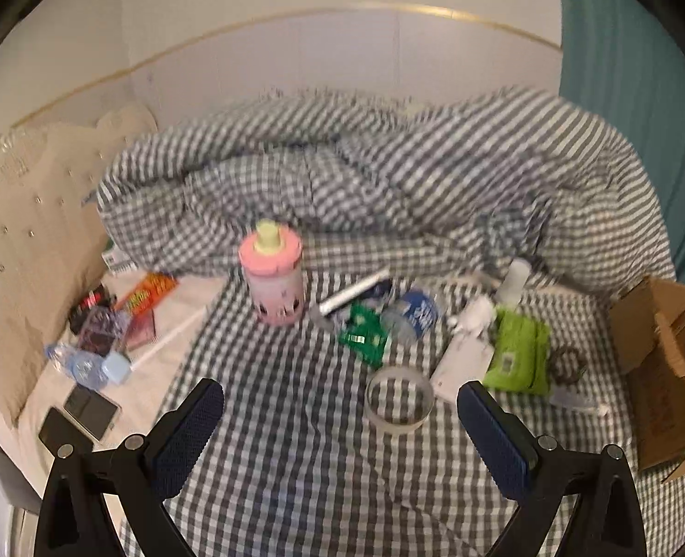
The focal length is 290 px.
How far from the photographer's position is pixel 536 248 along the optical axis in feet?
1.39

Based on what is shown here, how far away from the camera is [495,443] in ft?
0.23

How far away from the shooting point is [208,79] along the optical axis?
990mm

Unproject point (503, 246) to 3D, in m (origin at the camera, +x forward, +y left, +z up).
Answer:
(0.447, -0.285, 0.062)

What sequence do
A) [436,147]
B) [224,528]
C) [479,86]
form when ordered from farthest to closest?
1. [479,86]
2. [436,147]
3. [224,528]

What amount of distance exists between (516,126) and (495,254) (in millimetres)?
222

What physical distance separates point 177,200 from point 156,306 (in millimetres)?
208

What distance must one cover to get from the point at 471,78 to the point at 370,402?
123.1cm

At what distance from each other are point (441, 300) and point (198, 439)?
36.2cm

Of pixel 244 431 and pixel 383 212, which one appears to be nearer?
pixel 244 431

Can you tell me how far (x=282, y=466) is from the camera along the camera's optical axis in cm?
27.1

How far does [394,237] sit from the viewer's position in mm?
474

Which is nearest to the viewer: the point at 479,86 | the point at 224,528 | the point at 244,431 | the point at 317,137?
the point at 224,528

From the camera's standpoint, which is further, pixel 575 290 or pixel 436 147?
pixel 575 290

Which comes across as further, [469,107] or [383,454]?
[469,107]

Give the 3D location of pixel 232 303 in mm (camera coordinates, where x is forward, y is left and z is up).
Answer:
(449, 182, -40)

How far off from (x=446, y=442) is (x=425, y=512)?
0.296ft

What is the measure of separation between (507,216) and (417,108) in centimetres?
36.5

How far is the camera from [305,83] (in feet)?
3.28

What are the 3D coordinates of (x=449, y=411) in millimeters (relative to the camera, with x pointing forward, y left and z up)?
(310, -135, -163)

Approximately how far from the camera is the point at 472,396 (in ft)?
0.30

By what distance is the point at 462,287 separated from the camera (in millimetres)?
455

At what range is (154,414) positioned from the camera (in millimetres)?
309
